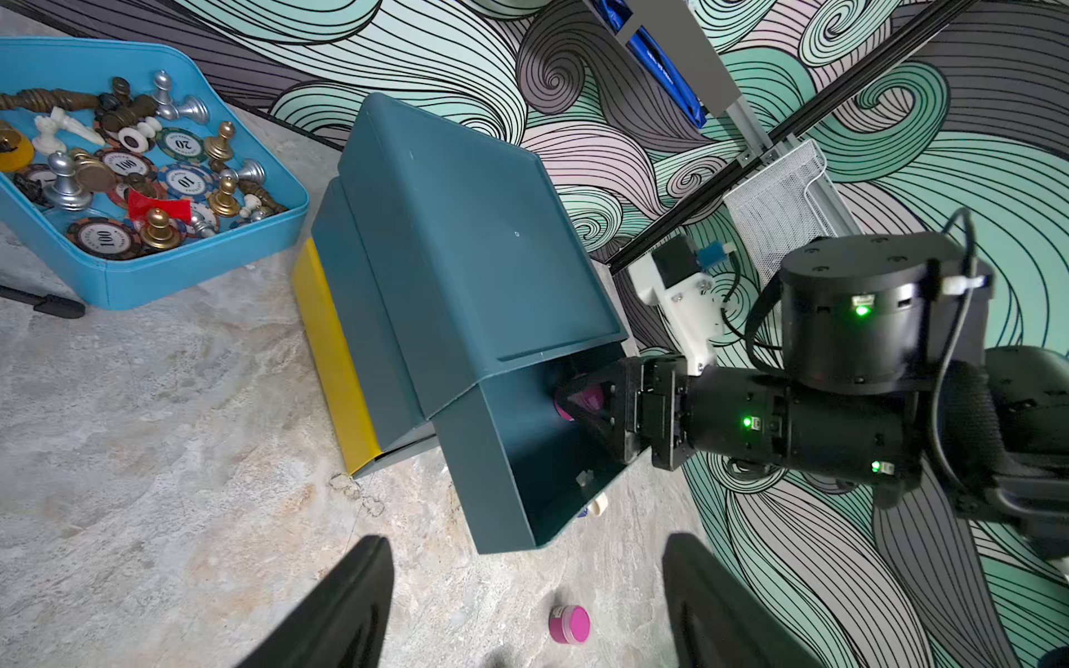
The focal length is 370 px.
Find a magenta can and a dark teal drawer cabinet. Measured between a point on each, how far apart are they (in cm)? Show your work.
Magenta can: at (569, 624), depth ≈ 40.0 cm
Dark teal drawer cabinet: at (462, 231), depth ≈ 25.0 cm
Gap in the image plane ≈ 36.4 cm
Depth gap = 40.0 - 25.0 = 15.0 cm
Total distance = √(gap in the image plane² + depth gap²) = √(36.4² + 15.0²) = 39.4 cm
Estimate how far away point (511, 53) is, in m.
0.498
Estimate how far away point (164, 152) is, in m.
0.364
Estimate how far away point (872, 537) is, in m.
0.576
